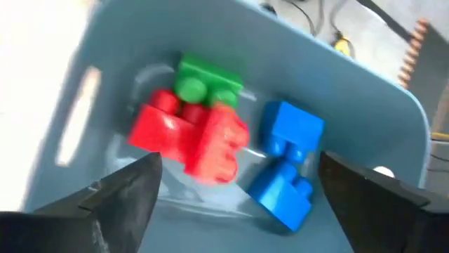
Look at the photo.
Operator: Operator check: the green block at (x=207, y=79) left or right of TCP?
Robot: left
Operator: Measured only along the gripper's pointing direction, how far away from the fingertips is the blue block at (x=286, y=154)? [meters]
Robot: 0.14
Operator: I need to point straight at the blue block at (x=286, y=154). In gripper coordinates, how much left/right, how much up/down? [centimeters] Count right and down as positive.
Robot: 6, 7
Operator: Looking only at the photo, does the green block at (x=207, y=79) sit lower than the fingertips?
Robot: no
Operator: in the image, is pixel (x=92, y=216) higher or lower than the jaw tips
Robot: lower
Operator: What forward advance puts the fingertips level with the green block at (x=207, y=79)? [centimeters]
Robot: 12
